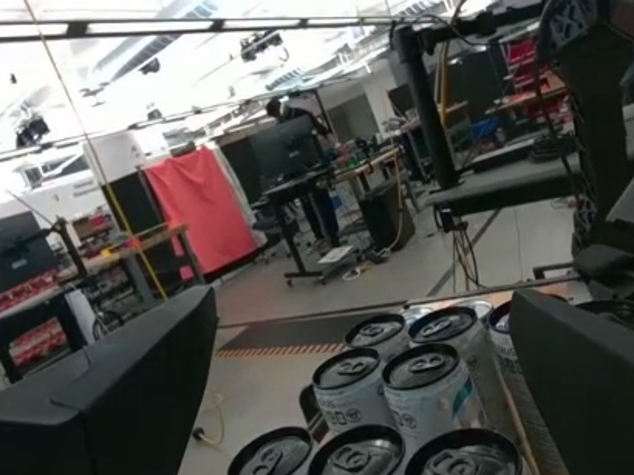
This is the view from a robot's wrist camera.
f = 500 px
Question: With scissors working up from the picture's bottom, which of the black-topped can near x=268, y=469 or the tall can near x=347, y=381 do they reach first?
Answer: the black-topped can

Question: With y measured upward from the image's bottom edge, which of the black-topped can near x=268, y=469 or the tall can near x=347, y=381 comes first when sorting by y descending?
Answer: the tall can

